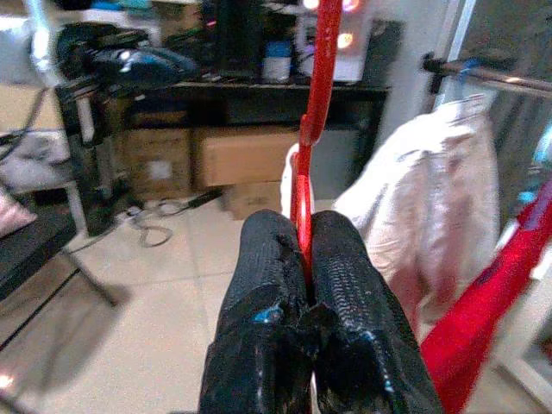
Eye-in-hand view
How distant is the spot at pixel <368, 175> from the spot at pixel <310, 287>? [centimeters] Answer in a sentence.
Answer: That's roughly 51.8 cm.
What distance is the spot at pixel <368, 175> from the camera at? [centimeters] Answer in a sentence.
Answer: Its depth is about 56.5 cm.
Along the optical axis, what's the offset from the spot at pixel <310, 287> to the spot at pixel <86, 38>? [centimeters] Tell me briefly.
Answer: About 19.8 cm further away.
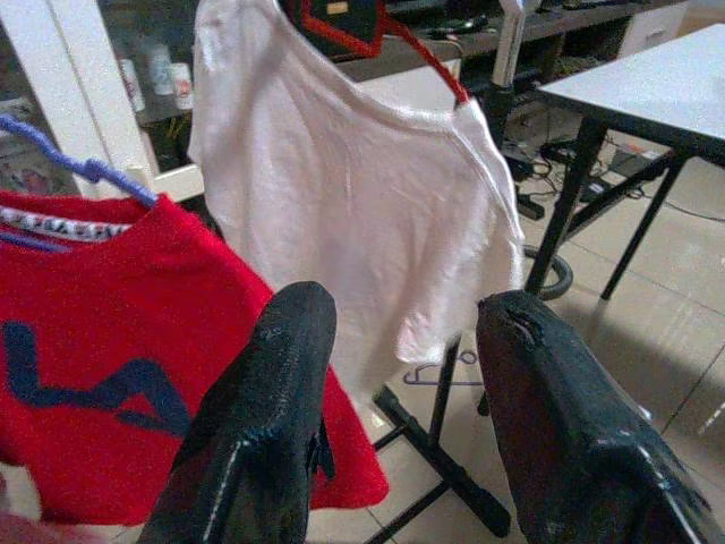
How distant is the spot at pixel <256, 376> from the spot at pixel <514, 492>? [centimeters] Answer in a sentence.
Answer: That's roughly 4.7 cm.
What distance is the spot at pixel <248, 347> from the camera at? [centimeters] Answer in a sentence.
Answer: Its depth is about 7.4 cm.
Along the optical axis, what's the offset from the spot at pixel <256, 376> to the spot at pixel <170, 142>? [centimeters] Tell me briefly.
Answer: About 90.2 cm further away.
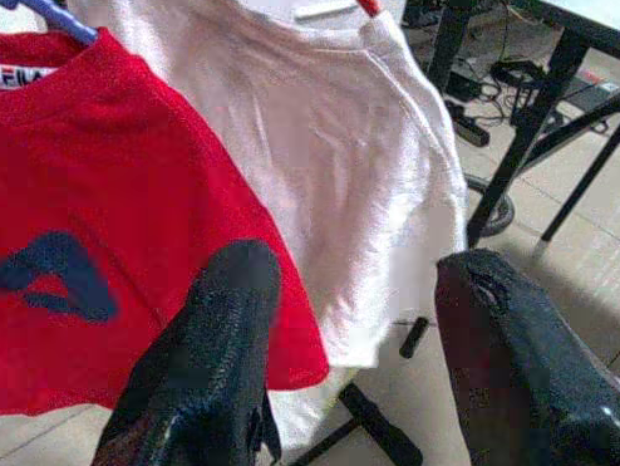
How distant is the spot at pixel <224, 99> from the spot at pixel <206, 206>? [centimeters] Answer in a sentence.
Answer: That's roughly 12.7 cm.
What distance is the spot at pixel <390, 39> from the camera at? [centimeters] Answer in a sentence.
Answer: Its depth is about 28.6 cm.
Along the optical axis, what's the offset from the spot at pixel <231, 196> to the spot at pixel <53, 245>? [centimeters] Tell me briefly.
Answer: About 5.1 cm further away.
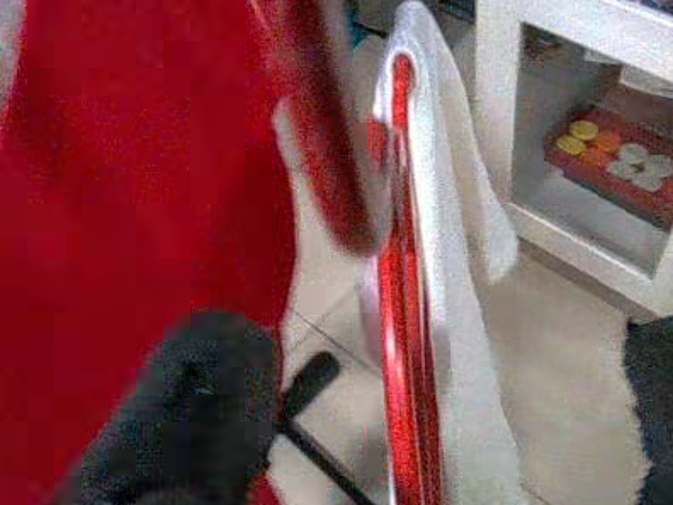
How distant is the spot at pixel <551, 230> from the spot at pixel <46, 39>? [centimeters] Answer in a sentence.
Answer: That's roughly 80.9 cm.
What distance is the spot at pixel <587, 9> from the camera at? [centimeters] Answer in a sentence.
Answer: Its depth is about 70.0 cm.
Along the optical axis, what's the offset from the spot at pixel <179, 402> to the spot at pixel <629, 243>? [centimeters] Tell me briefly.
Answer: About 85.5 cm further away.
